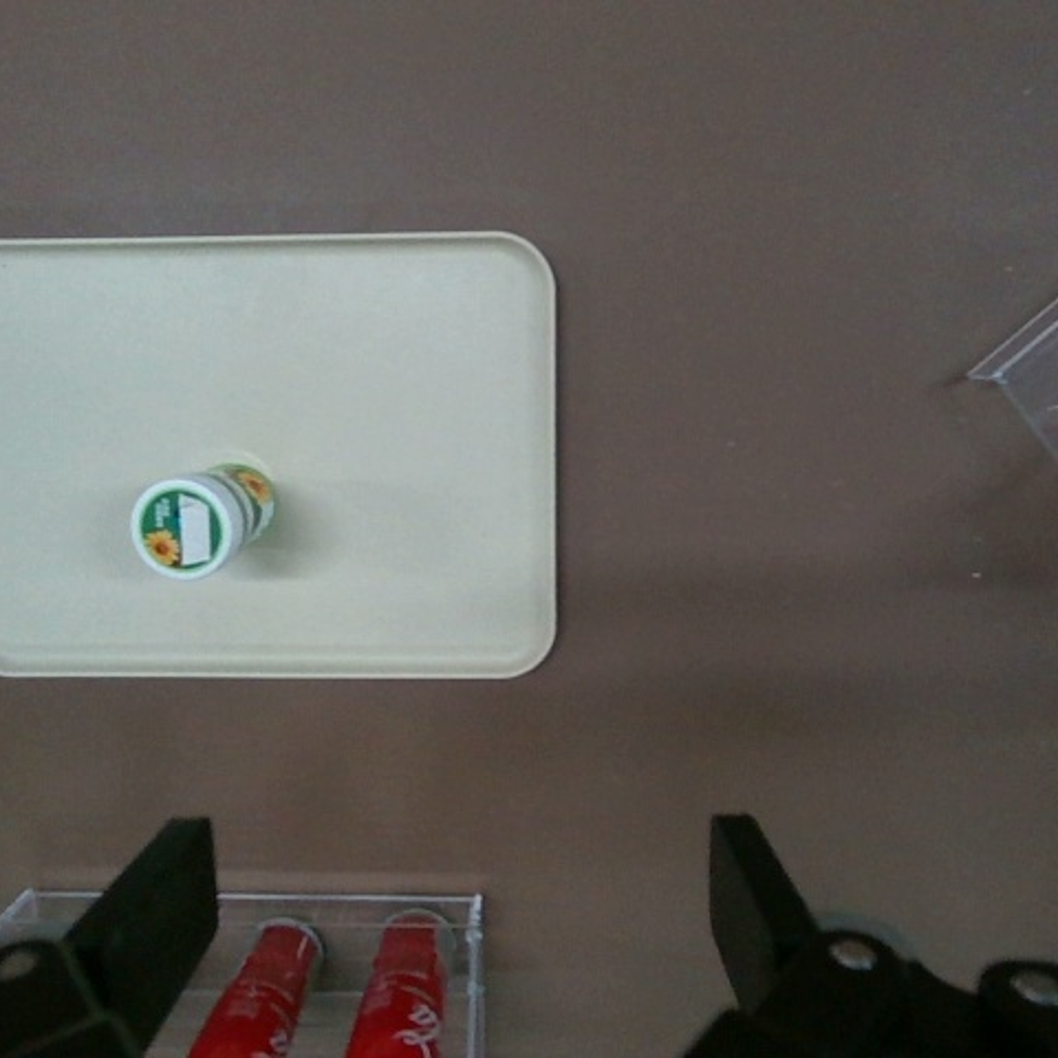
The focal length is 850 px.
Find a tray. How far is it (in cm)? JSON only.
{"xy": [422, 353], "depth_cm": 50.5}
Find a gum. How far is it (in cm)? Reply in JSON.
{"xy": [197, 521], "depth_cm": 44.2}
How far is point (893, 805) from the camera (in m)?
0.557
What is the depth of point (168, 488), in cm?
43.9
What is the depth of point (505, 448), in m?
0.514
